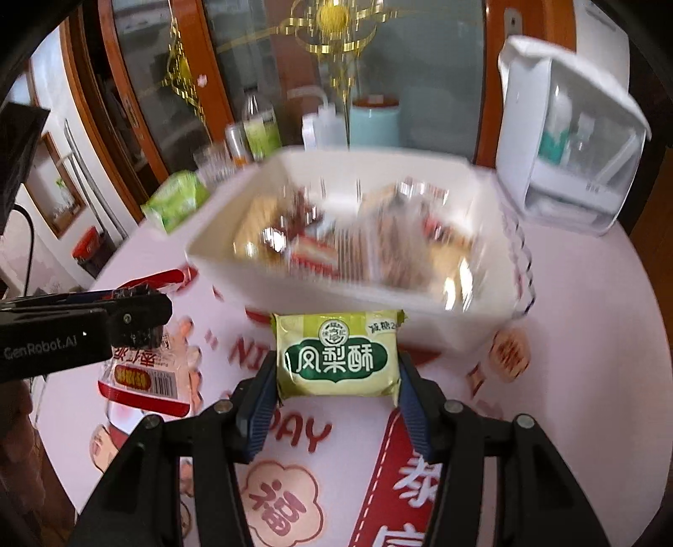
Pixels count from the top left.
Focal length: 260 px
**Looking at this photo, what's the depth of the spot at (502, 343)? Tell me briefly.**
The spot at (502, 343) lies at roughly 0.226 metres from the camera.

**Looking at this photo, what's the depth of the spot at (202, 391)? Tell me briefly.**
The spot at (202, 391) lies at roughly 0.234 metres from the camera.

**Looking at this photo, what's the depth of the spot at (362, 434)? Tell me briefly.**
The spot at (362, 434) lies at roughly 0.198 metres from the camera.

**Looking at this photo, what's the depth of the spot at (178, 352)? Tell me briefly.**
The spot at (178, 352) lies at roughly 0.266 metres from the camera.

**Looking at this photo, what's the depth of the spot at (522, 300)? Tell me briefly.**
The spot at (522, 300) lies at roughly 0.251 metres from the camera.

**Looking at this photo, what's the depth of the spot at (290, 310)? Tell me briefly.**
The spot at (290, 310) lies at roughly 0.255 metres from the camera.

